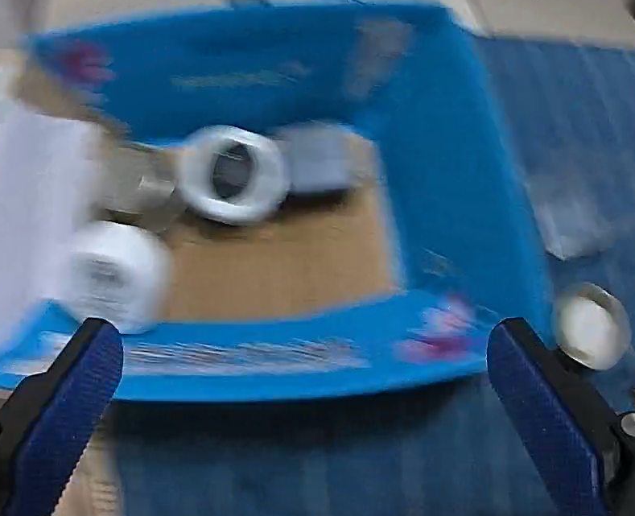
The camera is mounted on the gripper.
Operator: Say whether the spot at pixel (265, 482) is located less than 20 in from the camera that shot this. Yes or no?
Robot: yes
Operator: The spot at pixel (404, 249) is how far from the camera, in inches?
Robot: approx. 15.7 in
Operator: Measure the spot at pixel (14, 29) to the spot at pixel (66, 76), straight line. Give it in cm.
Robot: approx. 88.3 cm
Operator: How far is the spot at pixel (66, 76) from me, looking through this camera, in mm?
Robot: approx. 340 mm
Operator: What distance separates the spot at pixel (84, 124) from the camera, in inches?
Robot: approx. 14.8 in
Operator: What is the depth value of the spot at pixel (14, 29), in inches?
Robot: approx. 36.5 in
